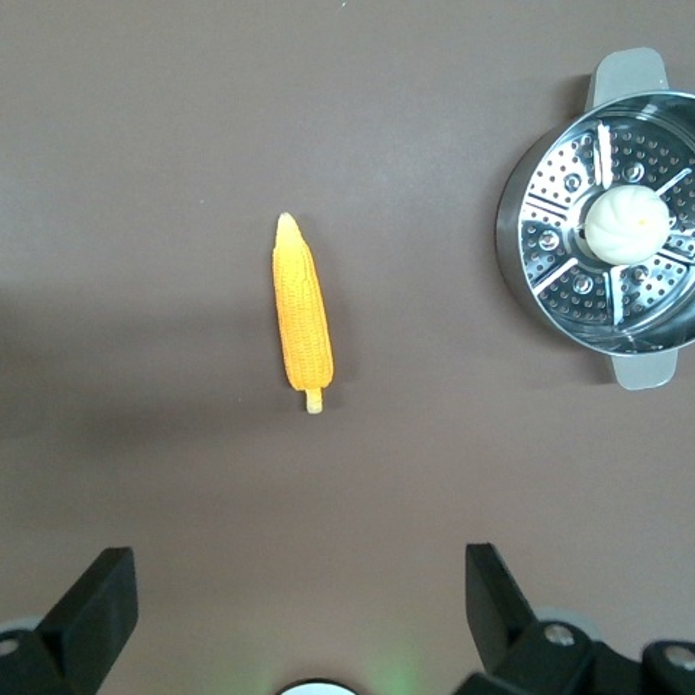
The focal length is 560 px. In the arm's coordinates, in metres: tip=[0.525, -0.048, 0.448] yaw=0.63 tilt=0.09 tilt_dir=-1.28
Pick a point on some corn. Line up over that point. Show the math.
Corn: pixel (304, 316)
Spot straight below the gripper: (337, 322)
Gap right in the image ≈ -0.031 m
Gap up in the image ≈ 0.013 m
Image right, in the arm's axes = (cos(yaw), sin(yaw)) = (cos(0.63), sin(0.63)) = (0.808, 0.589)
Image up, in the arm's axes = (-sin(yaw), cos(yaw)) = (-0.589, 0.808)
Move = gap right × image right + gap up × image up = -0.031 × (0.808, 0.589) + 0.013 × (-0.589, 0.808) = (-0.033, -0.008) m
Goal = tip + move = (0.525, -0.048) + (-0.033, -0.008) = (0.492, -0.056) m
Length of the move = √((-0.033)² + (-0.008)²) = 0.034 m
Already lined up (within 0.02 m)? 0.034 ≥ 0.02, so no
